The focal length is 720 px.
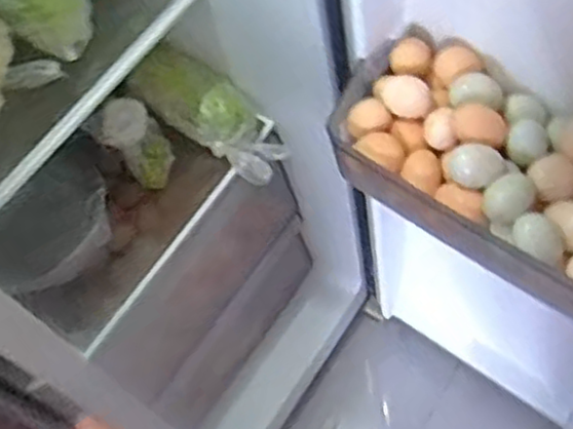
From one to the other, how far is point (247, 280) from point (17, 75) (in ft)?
1.828

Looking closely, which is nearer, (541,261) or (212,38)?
(541,261)

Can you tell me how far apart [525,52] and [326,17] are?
24.0 centimetres

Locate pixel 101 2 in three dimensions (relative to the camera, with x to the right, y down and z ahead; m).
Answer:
(-0.204, -0.237, 0.868)

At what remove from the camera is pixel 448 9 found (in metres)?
0.695

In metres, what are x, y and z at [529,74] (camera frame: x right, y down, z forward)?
(0.235, -0.136, 0.681)

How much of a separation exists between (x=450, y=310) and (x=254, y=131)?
20.17 inches

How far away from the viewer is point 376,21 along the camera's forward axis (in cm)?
75.7

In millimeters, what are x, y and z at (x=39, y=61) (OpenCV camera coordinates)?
(-253, -158, 809)

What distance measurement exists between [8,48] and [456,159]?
477 mm

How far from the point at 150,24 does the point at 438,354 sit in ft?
2.715

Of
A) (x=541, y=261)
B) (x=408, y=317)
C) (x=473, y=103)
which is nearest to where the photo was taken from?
(x=541, y=261)

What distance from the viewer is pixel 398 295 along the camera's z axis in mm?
1296

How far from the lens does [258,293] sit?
1281 mm

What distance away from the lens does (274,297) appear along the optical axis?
1322 millimetres

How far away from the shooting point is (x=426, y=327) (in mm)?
1311

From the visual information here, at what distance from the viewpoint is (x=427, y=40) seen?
745 millimetres

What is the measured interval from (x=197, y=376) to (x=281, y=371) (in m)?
0.196

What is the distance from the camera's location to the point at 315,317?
4.543 feet

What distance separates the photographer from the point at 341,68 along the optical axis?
866 millimetres

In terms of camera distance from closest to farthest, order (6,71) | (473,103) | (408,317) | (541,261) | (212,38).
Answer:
(541,261) → (473,103) → (6,71) → (212,38) → (408,317)

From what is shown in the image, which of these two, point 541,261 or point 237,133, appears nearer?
point 541,261

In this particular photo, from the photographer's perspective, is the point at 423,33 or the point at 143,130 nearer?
the point at 423,33
